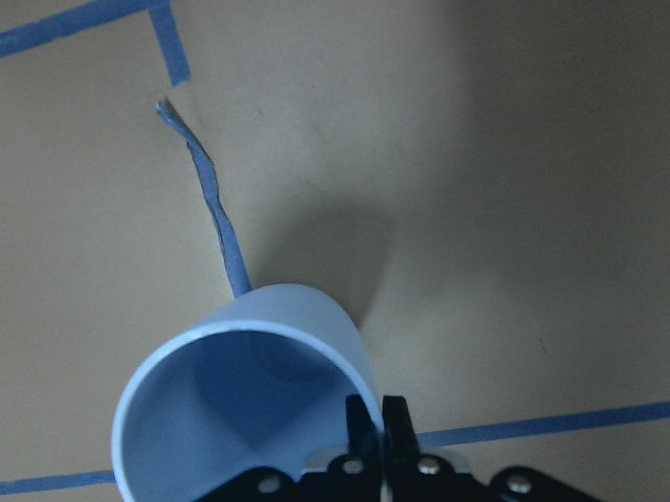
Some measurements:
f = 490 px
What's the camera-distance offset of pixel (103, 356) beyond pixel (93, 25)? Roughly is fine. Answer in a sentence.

Pixel (103, 356) sits 54 millimetres further back.

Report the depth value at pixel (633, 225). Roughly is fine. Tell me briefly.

About 216 millimetres.

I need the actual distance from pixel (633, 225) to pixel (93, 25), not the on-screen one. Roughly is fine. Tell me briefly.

Best guess: 254 millimetres.

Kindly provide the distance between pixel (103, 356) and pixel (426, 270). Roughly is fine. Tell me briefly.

Close to 181 millimetres.

